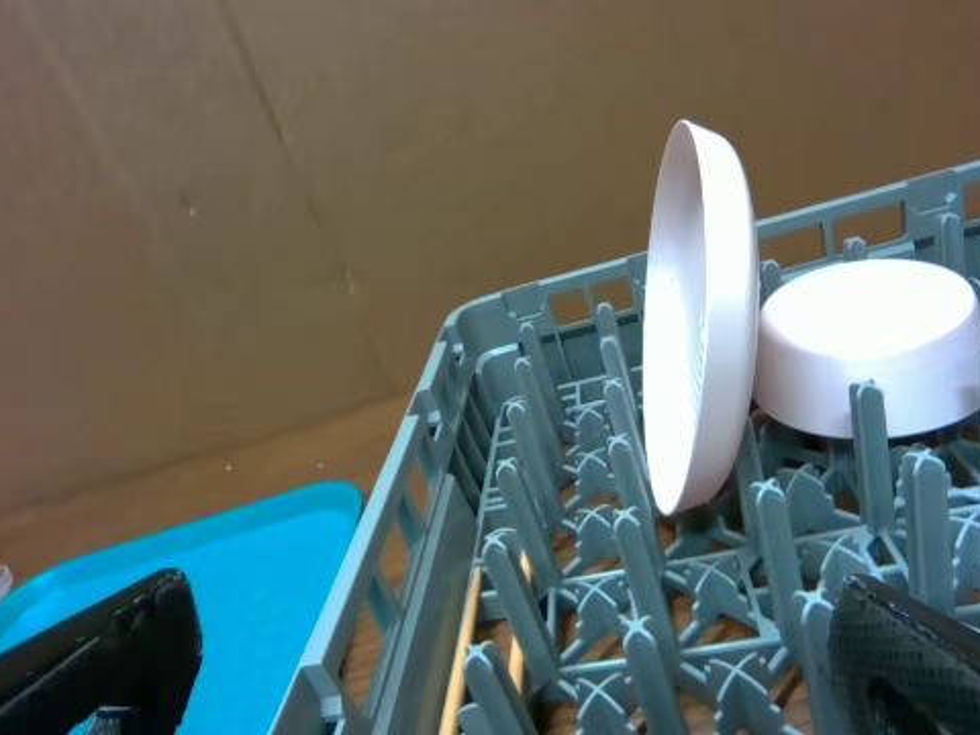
**In this picture, the white plate near column 682, row 370 is left of the gripper or right?**
right

**Teleop check — nudging the hand 11 centimetres forward, would it still be short of the white plate near column 682, row 370?**
yes

